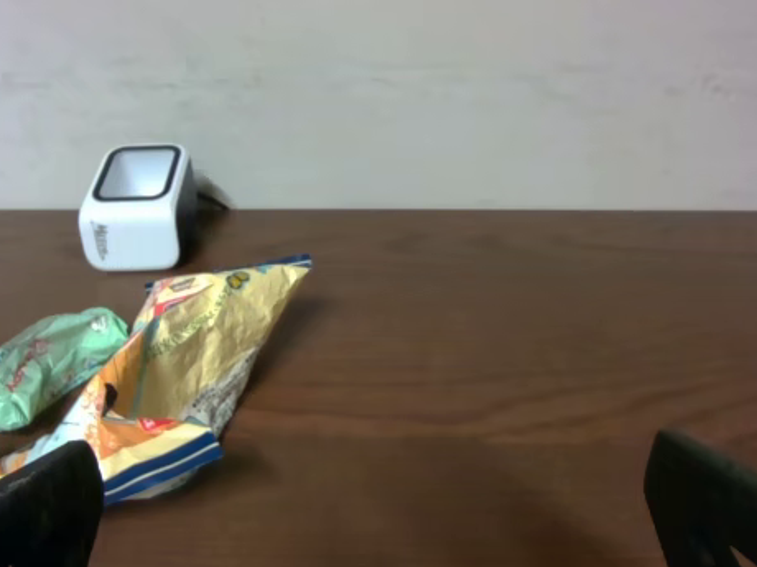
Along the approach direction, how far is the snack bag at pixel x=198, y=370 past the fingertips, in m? Around 0.197 m.
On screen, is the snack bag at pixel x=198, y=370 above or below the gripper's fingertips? Above.
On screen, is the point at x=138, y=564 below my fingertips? Yes.
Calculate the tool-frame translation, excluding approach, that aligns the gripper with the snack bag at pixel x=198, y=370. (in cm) Left by 10.0 cm, then down by 10.2 cm.
